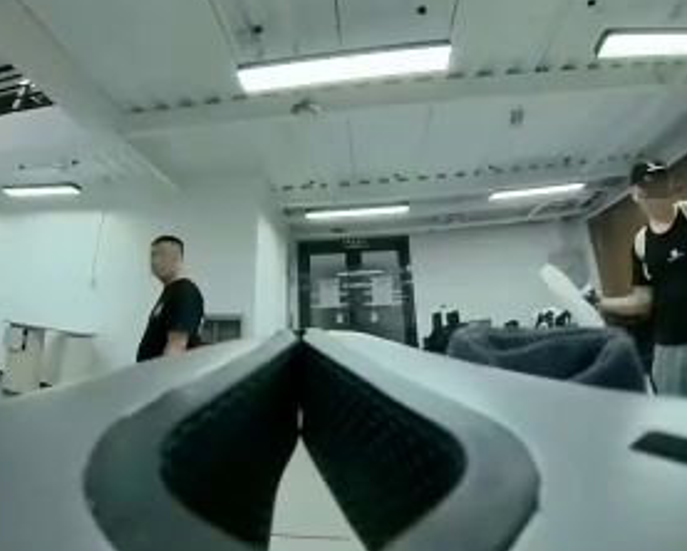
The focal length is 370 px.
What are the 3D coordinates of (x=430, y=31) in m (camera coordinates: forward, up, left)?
(2.053, 1.521, -0.613)

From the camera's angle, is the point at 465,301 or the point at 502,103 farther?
the point at 465,301

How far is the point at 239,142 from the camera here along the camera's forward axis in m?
3.390

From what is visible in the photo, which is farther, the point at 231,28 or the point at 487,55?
the point at 487,55

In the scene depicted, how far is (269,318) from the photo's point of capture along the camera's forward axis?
431.9 centimetres

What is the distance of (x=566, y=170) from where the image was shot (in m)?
4.549

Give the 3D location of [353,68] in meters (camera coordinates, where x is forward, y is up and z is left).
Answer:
(1.802, 1.094, -0.077)

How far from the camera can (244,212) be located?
3.886 m

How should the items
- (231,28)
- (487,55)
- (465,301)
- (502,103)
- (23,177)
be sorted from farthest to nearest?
(465,301)
(23,177)
(502,103)
(487,55)
(231,28)

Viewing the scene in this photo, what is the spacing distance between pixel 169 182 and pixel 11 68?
2.632 m

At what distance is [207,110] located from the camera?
2.628 m

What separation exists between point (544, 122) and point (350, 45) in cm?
236.6

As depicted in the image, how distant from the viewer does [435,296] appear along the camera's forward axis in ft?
18.656

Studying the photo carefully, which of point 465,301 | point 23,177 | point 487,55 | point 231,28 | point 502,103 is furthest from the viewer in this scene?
point 465,301

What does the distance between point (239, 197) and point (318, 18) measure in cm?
238.2

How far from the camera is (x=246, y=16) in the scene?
5.858 ft

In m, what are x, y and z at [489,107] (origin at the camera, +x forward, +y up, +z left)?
(3.082, 1.426, -1.368)

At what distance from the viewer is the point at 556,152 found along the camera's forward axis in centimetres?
415.1

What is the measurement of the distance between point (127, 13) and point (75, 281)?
10.723 feet

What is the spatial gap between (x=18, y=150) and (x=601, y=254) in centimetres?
790.1

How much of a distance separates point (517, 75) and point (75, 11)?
10.582ft

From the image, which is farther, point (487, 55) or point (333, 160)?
point (333, 160)

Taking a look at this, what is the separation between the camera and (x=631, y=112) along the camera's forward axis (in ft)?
10.834
